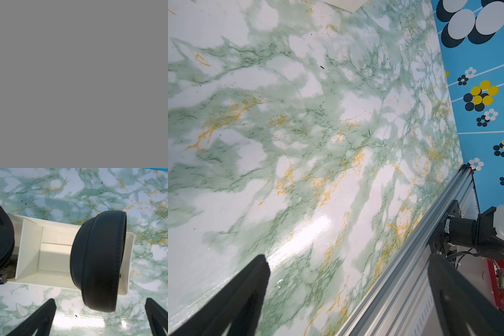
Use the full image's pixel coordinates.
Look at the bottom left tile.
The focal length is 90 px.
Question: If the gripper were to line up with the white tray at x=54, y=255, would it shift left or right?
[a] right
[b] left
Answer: b

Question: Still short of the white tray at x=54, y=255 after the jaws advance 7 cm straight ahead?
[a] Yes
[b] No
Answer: a

